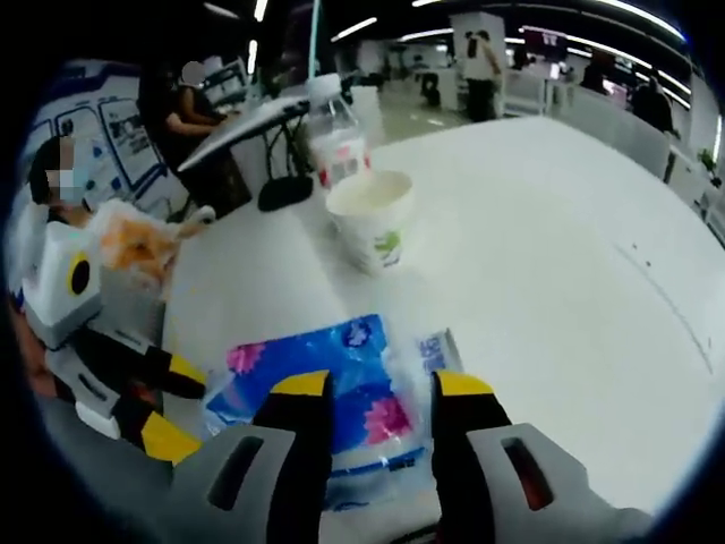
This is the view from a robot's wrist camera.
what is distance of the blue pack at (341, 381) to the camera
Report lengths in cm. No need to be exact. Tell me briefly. Looking through the camera, the blue pack at (341, 381) is about 13 cm away.
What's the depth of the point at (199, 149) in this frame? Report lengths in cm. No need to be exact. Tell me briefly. The point at (199, 149) appears at a camera distance of 28 cm.
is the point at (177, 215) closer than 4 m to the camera yes
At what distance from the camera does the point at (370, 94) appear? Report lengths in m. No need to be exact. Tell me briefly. The z-distance from the camera to the point at (370, 94) is 1.46 m.
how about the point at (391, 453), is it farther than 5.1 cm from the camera yes
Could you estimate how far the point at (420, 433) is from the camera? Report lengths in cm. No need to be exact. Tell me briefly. The range from the camera to the point at (420, 433) is 12 cm.
